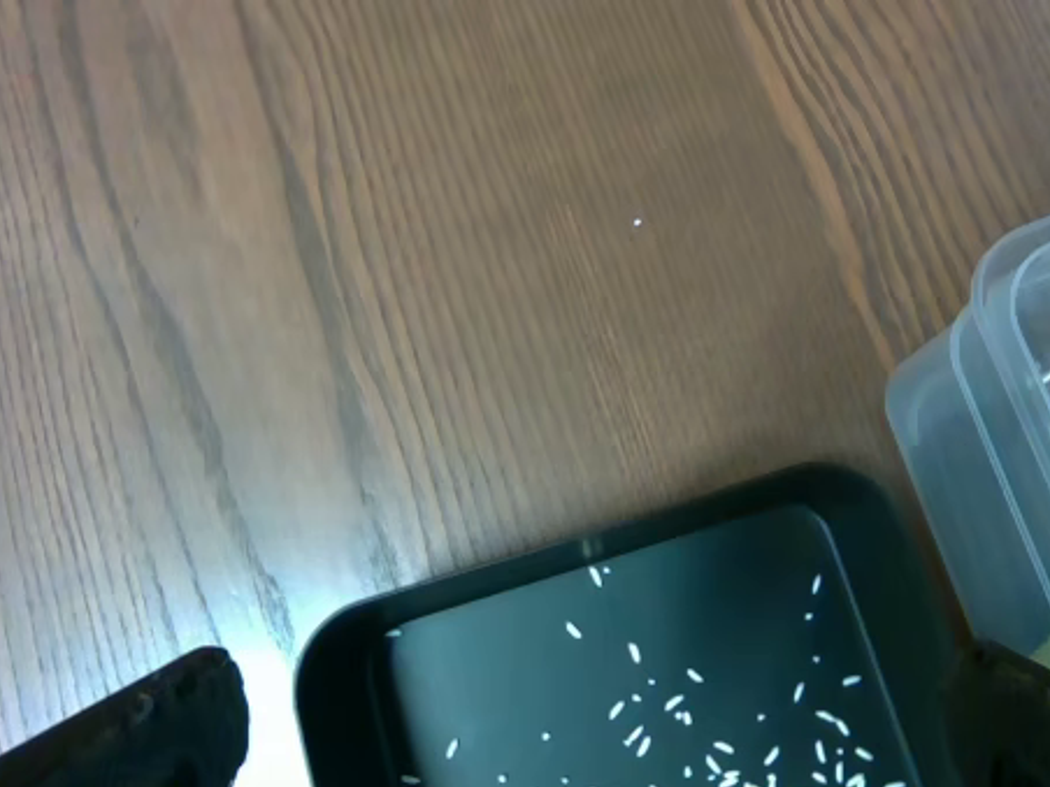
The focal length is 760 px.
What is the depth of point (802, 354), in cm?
27.9
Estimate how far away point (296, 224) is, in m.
0.289
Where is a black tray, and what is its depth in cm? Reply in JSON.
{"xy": [451, 662], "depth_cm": 25.7}
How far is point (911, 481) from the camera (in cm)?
27.0
